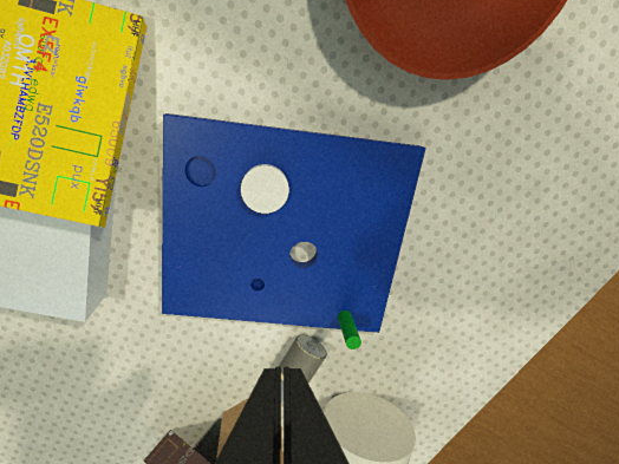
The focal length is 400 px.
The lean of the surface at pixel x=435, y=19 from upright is 86°.
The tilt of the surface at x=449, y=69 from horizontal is 49°.
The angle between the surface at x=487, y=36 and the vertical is 54°.
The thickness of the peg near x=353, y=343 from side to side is 0.010 meters.
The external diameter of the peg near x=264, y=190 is 0.029 meters.
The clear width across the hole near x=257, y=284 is 0.010 meters.
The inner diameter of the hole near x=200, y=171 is 0.019 meters.
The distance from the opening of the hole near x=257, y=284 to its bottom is 0.006 meters.
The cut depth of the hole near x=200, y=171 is 0.005 meters.
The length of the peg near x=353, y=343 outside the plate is 0.034 meters.
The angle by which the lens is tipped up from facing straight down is 19°.
